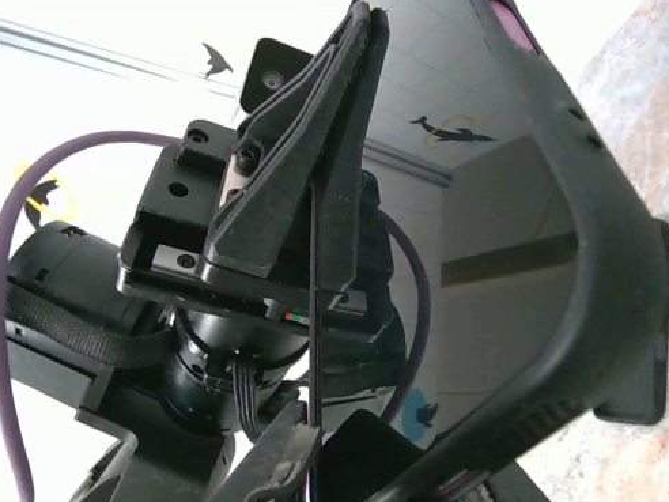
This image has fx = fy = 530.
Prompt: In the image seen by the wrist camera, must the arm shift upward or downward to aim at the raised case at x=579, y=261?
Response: up

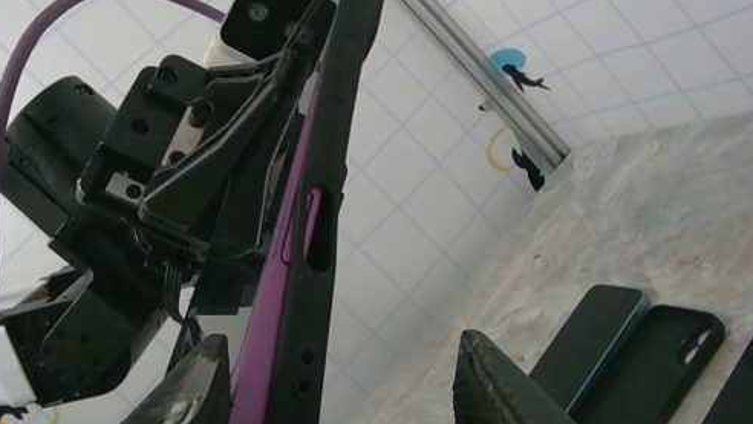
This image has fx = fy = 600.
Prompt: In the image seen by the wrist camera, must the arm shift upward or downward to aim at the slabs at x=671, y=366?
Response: down

